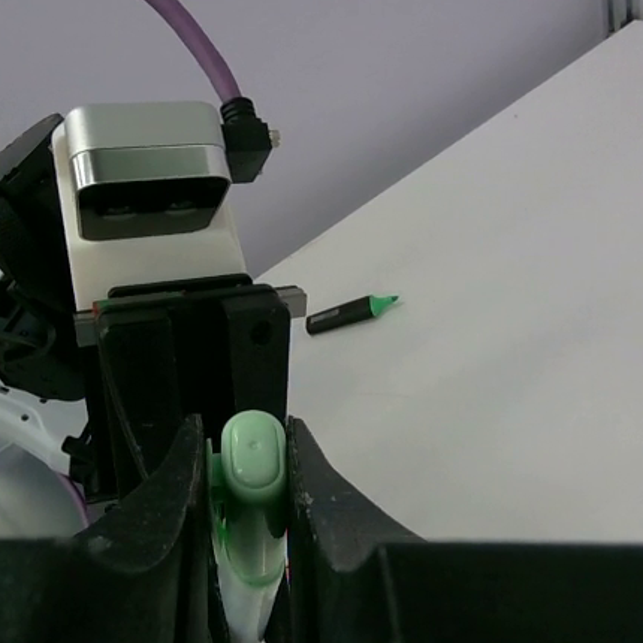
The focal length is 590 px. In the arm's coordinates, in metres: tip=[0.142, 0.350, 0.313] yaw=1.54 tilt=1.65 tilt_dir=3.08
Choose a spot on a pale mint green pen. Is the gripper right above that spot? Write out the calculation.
Pale mint green pen: at (250, 477)
Spot straight below the gripper: below the picture
Error right in the picture: about 0.009 m
Error up in the picture: about -0.027 m, after correcting for the viewing angle (in raw pixels, the point is above the landing spot)
Picture right, in the arm's axes = (cos(yaw), sin(yaw)) = (cos(1.54), sin(1.54)) = (0.031, 1.000)
Picture up, in the arm's axes = (-sin(yaw), cos(yaw)) = (-1.000, 0.031)
Move = error right * picture right + error up * picture up = 0.009 * (0.031, 1.000) + (-0.027) * (-1.000, 0.031) = (0.027, 0.008) m
Target = tip + move = (0.142, 0.350) + (0.027, 0.008) = (0.169, 0.358) m
Length of the move = sqrt(0.027^2 + 0.008^2) = 0.028 m
Lined up (within 0.02 m)? 0.028 >= 0.02, so no
